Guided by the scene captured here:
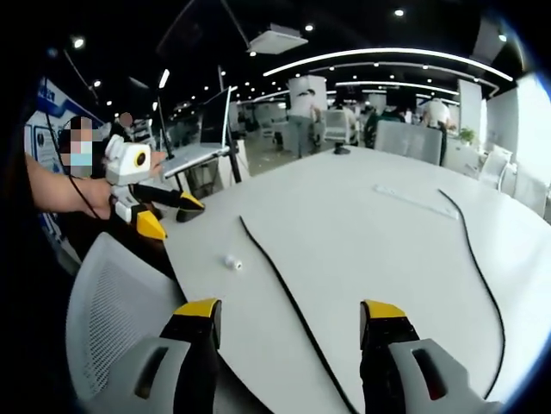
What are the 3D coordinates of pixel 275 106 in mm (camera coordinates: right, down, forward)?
(-234, -3070, 4541)

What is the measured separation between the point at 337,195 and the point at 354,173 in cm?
21.7

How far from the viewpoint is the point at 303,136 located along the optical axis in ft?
11.184

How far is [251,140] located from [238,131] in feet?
1.819

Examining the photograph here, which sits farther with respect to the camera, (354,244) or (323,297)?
(354,244)

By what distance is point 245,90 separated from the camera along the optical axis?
448.3 centimetres

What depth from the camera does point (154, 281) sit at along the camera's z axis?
27.0 cm

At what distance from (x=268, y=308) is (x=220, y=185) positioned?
6.563ft

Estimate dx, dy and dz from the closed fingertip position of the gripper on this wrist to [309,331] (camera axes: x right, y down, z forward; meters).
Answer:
(0.030, 0.093, 0.079)

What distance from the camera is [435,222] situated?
350mm

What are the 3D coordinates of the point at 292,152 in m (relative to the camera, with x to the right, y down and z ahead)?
(0.180, -1.373, 3.864)

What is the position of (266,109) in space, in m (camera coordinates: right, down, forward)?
(-0.510, -3.006, 4.621)

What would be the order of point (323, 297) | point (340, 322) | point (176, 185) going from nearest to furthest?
point (340, 322), point (323, 297), point (176, 185)

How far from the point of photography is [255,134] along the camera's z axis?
475.6 centimetres

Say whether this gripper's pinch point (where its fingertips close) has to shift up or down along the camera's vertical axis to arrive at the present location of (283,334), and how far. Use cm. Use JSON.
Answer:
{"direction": "down", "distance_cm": 9.7}

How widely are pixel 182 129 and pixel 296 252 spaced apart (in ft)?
15.900

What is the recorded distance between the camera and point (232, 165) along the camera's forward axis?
0.820 meters

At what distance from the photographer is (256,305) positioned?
0.249 meters

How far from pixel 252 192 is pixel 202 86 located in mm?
4799

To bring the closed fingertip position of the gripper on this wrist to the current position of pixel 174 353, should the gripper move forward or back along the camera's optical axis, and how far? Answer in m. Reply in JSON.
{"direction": "back", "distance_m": 0.079}

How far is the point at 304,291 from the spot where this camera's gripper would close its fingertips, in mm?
153

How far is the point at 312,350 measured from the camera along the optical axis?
7.07 inches

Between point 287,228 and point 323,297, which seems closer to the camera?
point 323,297

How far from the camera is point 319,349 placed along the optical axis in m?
0.179

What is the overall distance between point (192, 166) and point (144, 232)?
0.443 meters

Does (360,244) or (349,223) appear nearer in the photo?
(360,244)

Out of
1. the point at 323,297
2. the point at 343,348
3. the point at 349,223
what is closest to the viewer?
the point at 343,348
